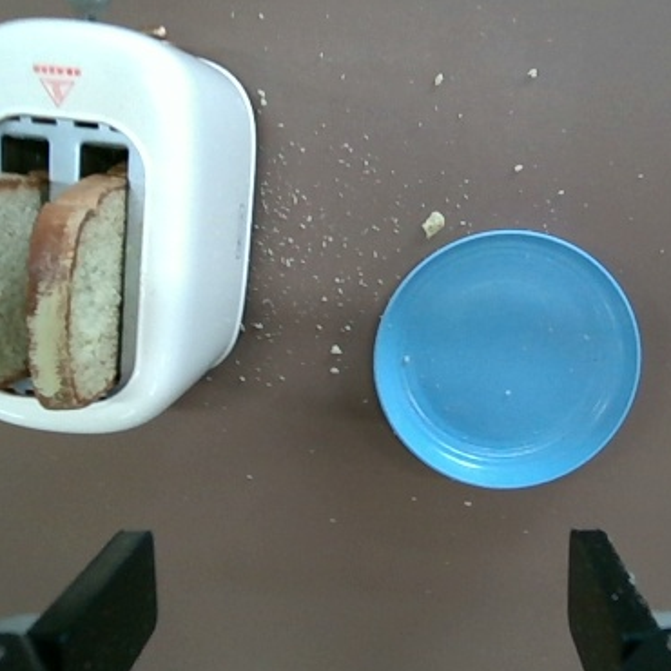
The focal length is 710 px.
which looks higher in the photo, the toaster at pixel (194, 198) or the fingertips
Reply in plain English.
The toaster at pixel (194, 198) is higher in the photo.
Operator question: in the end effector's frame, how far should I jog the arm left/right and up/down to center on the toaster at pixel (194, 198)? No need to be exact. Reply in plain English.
Aligning the claw with the toaster at pixel (194, 198) in gripper coordinates takes 10 cm to the left and 9 cm up.
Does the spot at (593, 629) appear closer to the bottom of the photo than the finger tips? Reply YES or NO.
YES.
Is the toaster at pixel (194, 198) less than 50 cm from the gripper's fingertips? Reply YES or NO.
YES.
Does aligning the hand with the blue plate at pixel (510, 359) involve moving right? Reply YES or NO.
YES.
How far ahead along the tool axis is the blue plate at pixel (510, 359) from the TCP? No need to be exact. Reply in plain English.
The fingertips would come level with the blue plate at pixel (510, 359) after a forward move of 37 cm.
